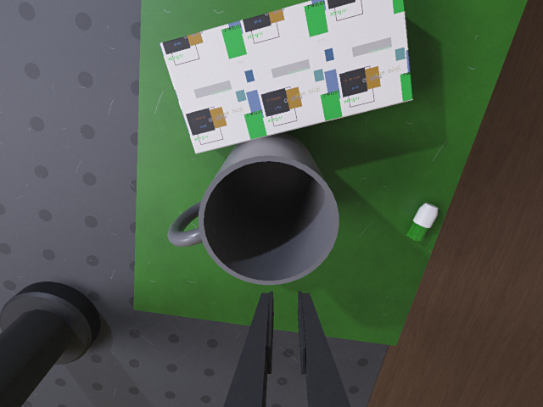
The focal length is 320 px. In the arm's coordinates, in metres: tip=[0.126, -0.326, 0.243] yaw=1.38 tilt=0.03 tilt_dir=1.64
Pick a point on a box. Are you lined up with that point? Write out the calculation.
Box: pixel (290, 69)
Going straight down, the gripper lands at: (278, 182)
Error right in the image ≈ 0.009 m
Error up in the image ≈ 0.089 m
Image right, in the arm's axes = (cos(yaw), sin(yaw)) = (cos(1.38), sin(1.38)) = (0.190, 0.982)
Image up, in the arm's axes = (-sin(yaw), cos(yaw)) = (-0.982, 0.190)
Move = error right × image right + error up × image up = 0.009 × (0.190, 0.982) + 0.089 × (-0.982, 0.190) = (-0.086, 0.026) m
Goal = tip + move = (0.126, -0.326) + (-0.086, 0.026) = (0.040, -0.300) m
Distance to move = √((-0.086)² + 0.026²) = 0.090 m
Lined up (within 0.02 m)? 0.090 ≥ 0.02, so no
